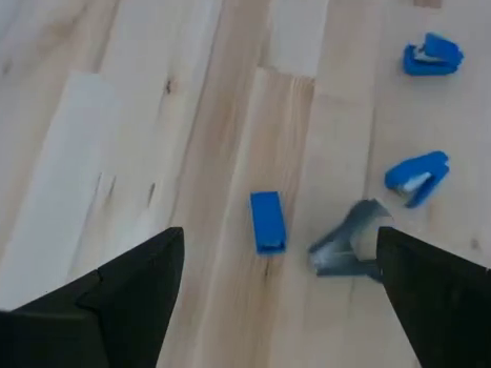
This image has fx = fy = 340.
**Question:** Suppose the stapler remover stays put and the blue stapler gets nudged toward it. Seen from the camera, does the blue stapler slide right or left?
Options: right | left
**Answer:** right

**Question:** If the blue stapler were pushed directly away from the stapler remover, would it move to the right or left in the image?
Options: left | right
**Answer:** left

